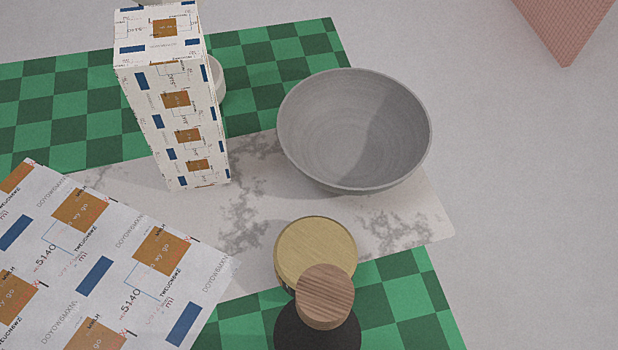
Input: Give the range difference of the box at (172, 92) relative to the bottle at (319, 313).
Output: 16.8 centimeters
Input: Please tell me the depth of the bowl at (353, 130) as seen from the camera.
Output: 57.0 centimeters
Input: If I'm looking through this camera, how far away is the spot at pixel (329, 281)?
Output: 23.0 centimeters
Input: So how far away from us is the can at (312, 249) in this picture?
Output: 45.0 centimeters
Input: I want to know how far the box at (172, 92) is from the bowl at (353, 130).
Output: 25.1 centimeters
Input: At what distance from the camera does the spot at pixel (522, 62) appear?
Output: 193.8 centimeters
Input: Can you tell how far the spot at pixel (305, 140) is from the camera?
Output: 55.1 centimeters
